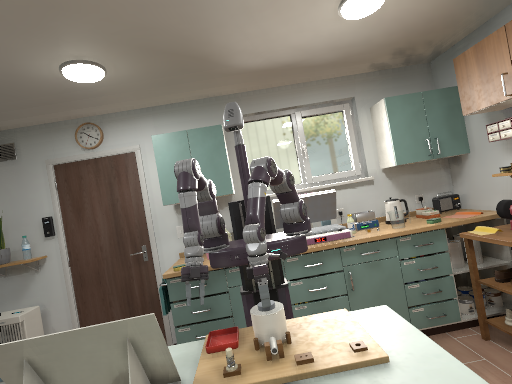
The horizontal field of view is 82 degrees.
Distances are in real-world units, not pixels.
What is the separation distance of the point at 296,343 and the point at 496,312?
2.39 m

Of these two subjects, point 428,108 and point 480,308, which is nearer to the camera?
point 480,308

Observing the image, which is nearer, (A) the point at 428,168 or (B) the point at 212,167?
(B) the point at 212,167

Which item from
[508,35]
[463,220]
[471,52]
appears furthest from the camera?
[463,220]

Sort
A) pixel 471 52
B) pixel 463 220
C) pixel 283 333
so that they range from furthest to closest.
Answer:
pixel 463 220 > pixel 471 52 > pixel 283 333

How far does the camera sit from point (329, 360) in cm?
83.8

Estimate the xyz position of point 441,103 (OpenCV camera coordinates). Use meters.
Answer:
(1.669, -0.796, 2.671)

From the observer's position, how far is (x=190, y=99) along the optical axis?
288.5cm

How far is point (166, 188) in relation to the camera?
256.8 cm

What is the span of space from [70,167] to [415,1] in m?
3.11

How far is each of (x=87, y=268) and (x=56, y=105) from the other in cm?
150.3

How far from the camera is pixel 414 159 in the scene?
2.65m

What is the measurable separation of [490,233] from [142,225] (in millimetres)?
2866

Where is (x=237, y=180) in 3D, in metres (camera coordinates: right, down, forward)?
(-0.181, -0.113, 2.913)

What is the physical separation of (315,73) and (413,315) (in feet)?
7.35

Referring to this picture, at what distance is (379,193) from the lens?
296.3cm

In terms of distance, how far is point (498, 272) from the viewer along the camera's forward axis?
212.4 centimetres

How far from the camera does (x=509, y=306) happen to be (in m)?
2.48

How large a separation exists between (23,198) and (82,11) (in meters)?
2.17

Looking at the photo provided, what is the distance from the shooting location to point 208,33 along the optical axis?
1.82 metres

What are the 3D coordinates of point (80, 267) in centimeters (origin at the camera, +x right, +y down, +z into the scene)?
(-168.1, 72.3, 284.5)

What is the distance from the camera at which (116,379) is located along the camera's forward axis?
83.8cm
